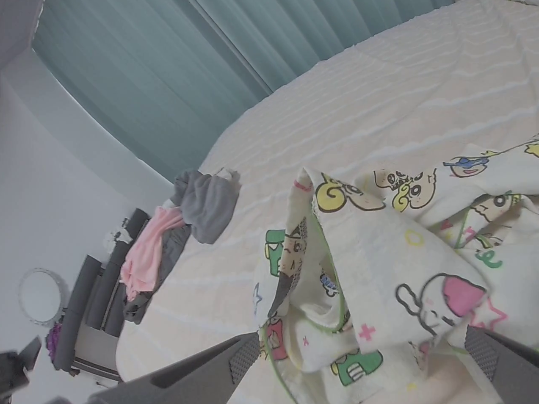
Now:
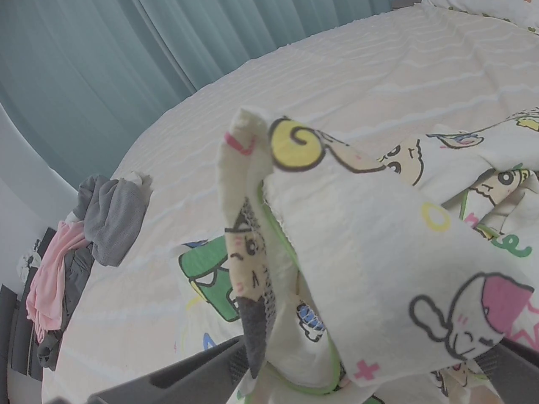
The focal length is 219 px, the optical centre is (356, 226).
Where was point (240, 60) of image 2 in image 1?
[310, 61]
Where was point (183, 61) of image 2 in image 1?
[256, 64]
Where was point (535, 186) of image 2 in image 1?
[531, 207]
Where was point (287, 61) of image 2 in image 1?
[352, 66]
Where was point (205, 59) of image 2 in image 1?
[278, 62]
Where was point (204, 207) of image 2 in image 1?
[286, 203]
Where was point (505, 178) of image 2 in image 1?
[499, 200]
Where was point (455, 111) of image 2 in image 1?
[492, 127]
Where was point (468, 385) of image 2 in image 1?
[442, 353]
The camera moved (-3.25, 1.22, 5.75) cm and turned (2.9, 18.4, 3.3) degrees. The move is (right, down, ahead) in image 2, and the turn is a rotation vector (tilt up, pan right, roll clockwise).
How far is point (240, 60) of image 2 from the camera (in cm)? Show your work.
In image 1: (310, 61)
Lens distortion: too large to triangulate
Depth by eye ≈ 101.6 cm
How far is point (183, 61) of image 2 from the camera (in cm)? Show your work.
In image 1: (256, 64)
Lens distortion: too large to triangulate
Depth by eye ≈ 88.1 cm
